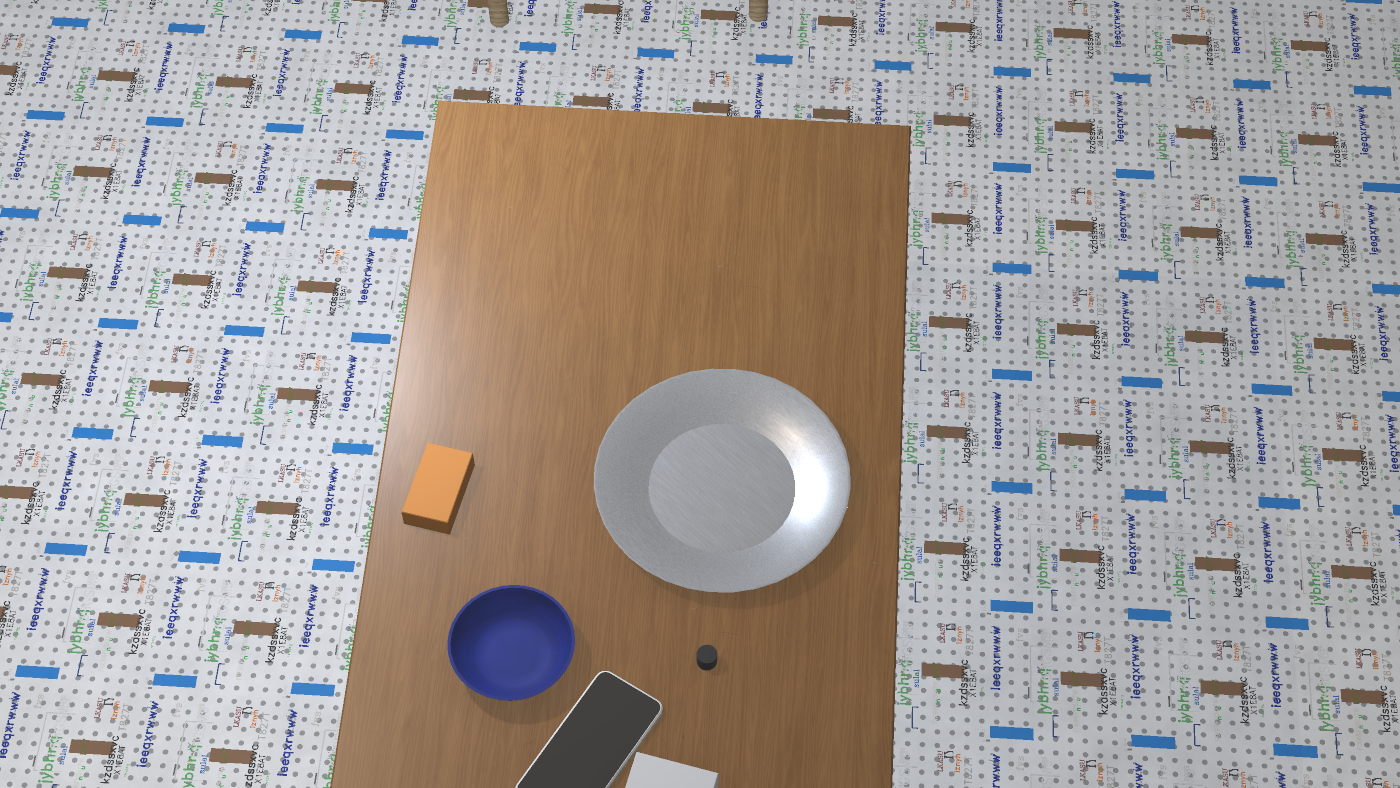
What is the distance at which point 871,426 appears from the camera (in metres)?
2.415

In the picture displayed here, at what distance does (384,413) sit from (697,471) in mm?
903

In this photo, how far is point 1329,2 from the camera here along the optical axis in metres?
3.550

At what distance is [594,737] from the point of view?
223.1 centimetres

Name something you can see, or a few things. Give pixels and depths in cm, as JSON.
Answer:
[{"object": "block", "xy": [438, 488], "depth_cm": 234.9}, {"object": "cap", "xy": [706, 657], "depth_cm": 226.5}]

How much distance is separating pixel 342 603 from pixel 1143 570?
1.016 metres

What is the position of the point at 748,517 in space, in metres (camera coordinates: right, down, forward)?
(0.047, 0.121, 2.356)

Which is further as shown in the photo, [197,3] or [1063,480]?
[197,3]

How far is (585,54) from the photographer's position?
350.0cm

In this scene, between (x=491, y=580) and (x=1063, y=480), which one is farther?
(x=1063, y=480)

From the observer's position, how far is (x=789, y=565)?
7.580 ft

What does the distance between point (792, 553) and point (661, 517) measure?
0.135 metres

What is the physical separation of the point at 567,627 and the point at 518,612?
5.6 cm

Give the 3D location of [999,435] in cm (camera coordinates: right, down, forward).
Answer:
(39.4, 5.5, 316.5)

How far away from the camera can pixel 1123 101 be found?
11.333 feet

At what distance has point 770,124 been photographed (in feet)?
8.573

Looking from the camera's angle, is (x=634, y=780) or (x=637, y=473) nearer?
(x=634, y=780)

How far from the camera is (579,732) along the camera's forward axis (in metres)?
2.233
